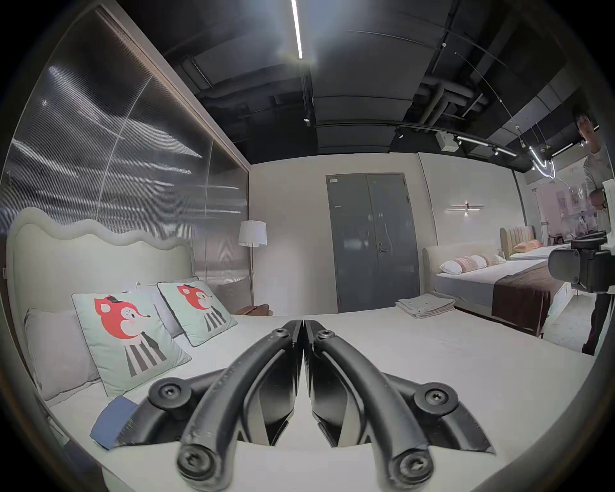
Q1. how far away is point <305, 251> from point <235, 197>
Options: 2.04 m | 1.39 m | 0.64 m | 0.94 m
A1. 1.39 m

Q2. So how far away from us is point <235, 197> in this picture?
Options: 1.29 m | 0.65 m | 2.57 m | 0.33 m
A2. 2.57 m

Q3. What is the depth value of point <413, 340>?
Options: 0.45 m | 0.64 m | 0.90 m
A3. 0.64 m

